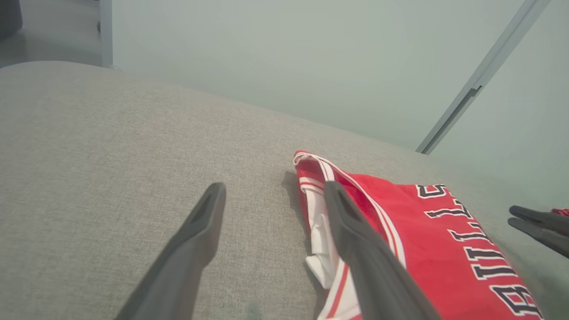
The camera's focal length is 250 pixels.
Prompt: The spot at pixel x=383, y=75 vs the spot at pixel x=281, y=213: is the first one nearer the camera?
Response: nope

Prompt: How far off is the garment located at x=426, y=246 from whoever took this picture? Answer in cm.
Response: 20.9 cm.

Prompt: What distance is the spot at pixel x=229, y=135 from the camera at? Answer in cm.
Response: I'd say 29.5 cm.

